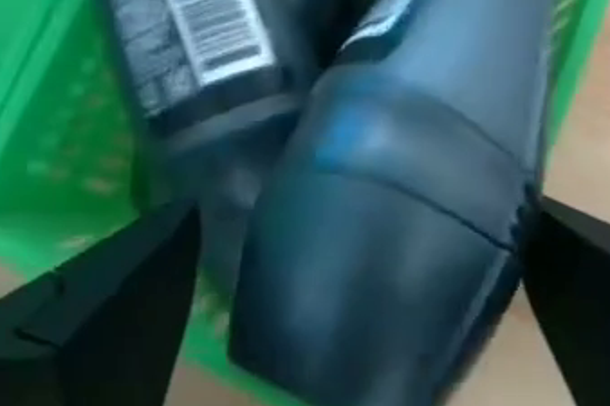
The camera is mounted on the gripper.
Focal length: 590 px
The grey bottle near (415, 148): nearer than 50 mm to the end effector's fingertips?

Yes.

